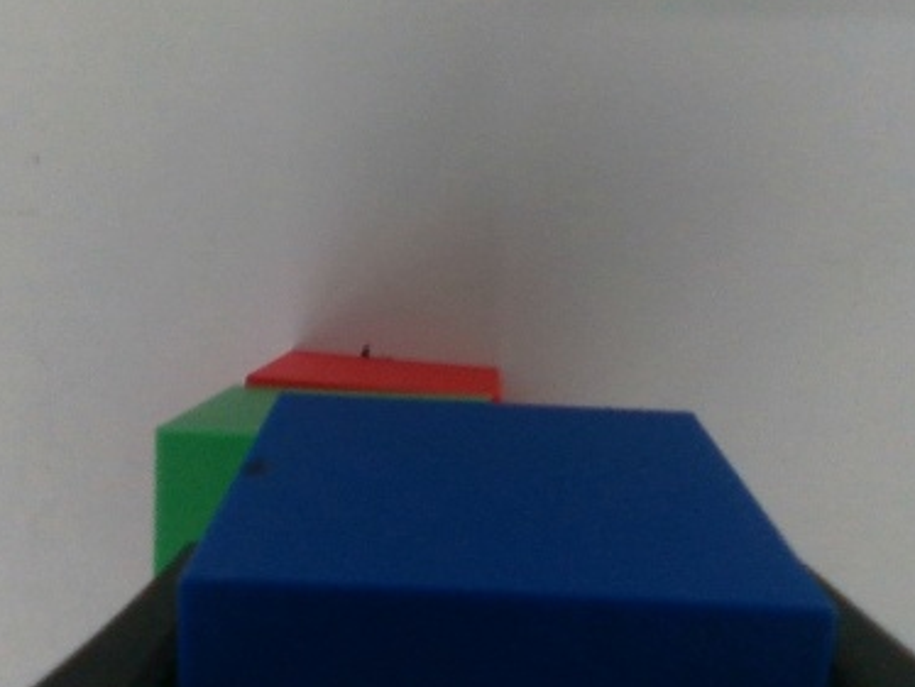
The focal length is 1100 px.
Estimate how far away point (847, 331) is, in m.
0.25
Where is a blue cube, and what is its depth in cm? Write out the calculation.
Location: (500, 590)
Opposite edges: (182, 585), (815, 585)
Size in the image = 815 - 182 = 633 px
Real size ~ 5.6 cm
Distance from the camera = focal length * real size / size in the image = 1100 * 5.6 / 633 = 9.7 cm
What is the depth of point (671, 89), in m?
0.25
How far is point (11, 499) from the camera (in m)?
0.27
